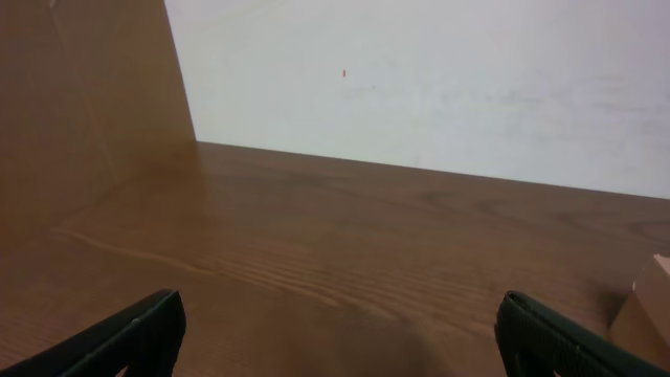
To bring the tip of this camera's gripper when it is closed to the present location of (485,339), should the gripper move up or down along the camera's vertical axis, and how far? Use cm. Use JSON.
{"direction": "down", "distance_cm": 11.4}

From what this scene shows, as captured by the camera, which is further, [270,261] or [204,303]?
[270,261]

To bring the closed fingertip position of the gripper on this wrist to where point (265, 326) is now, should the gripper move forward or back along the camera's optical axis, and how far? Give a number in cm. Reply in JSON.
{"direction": "forward", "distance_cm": 25.4}

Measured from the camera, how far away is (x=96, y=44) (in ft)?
1.70

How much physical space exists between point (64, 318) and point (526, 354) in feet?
1.47

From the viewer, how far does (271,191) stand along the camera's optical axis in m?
0.58

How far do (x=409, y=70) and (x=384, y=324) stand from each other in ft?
1.33

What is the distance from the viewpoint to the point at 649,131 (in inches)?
20.12

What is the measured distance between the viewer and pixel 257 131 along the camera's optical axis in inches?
28.35

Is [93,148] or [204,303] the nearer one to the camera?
[204,303]

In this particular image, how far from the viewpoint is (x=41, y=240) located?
478mm

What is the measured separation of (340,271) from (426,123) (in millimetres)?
325

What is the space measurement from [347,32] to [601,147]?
451mm

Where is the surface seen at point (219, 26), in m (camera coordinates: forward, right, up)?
(0.624, -0.217, 0.299)

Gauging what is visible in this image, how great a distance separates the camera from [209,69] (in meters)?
0.68

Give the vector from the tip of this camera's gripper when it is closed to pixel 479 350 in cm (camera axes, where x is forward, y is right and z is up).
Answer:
(22.6, 13.7, -12.0)

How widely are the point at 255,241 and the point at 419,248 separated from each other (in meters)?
0.22

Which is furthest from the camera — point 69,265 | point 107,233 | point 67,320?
point 107,233

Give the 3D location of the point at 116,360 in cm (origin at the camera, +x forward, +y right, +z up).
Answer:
(6.9, -4.5, -3.5)

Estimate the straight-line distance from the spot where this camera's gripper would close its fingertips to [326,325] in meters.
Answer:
0.28

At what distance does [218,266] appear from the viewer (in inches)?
16.79

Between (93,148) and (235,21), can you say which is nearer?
(93,148)

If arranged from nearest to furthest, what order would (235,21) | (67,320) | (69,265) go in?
1. (67,320)
2. (69,265)
3. (235,21)

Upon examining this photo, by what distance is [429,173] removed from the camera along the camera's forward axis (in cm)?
62.9

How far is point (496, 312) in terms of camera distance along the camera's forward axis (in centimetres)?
35.9

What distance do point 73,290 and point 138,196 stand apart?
21.4cm

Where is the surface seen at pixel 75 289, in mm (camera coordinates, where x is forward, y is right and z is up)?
(396, -307, -119)
